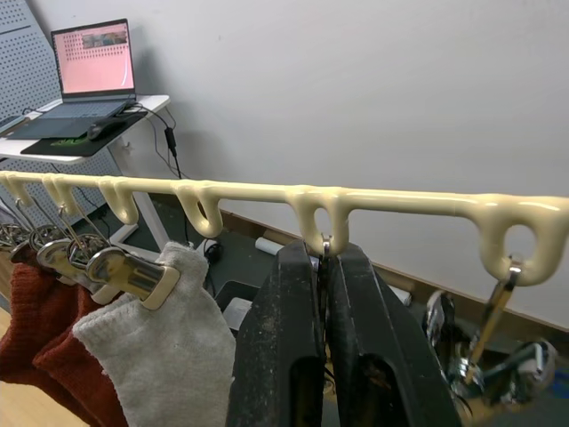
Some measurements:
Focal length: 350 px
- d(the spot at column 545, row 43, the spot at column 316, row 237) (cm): 72.7
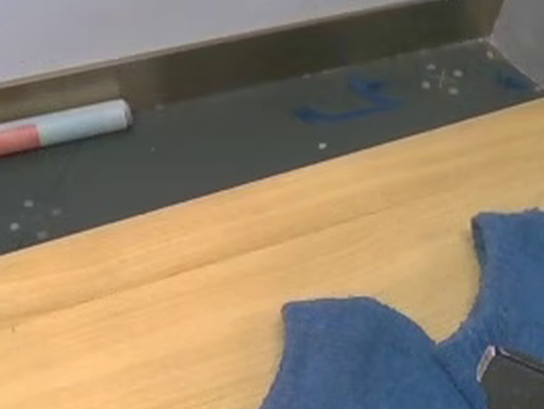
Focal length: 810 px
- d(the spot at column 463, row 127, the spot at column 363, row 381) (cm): 13.9
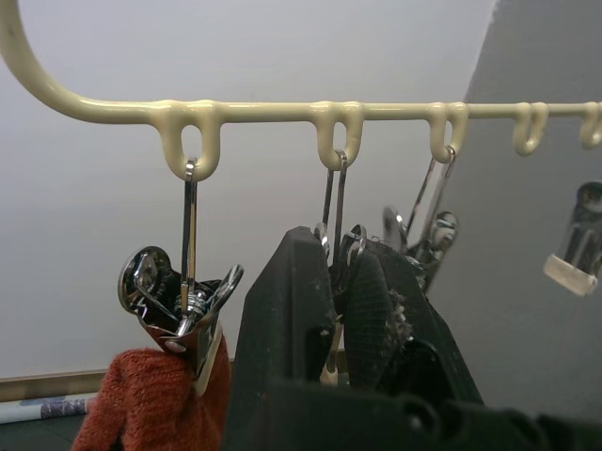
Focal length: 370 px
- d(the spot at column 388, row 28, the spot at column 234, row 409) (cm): 70.5
